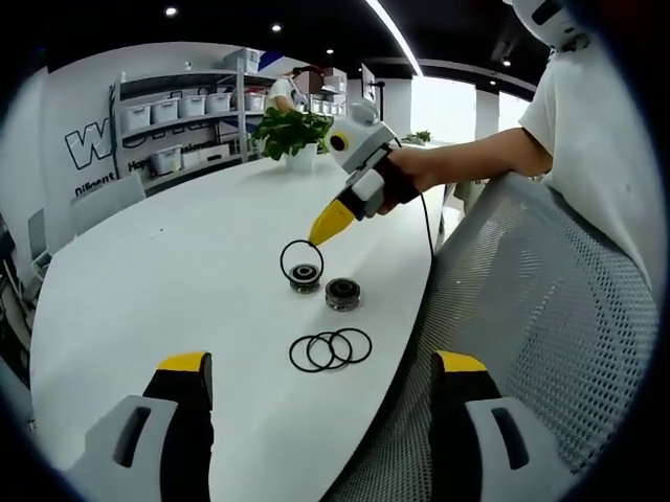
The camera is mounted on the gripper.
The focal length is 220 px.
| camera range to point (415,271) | 31.6 cm. |
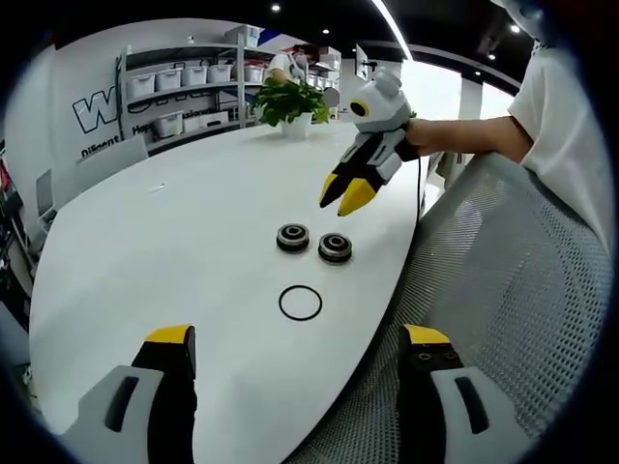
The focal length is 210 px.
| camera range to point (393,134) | 21.4 cm. |
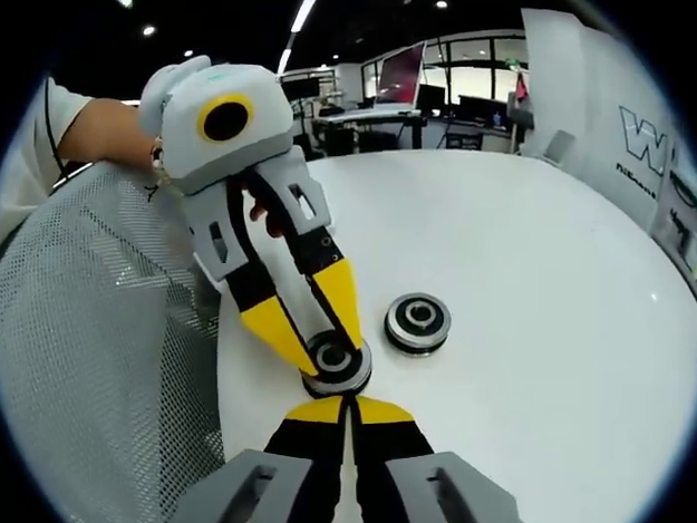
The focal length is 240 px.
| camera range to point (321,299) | 12.8 cm. |
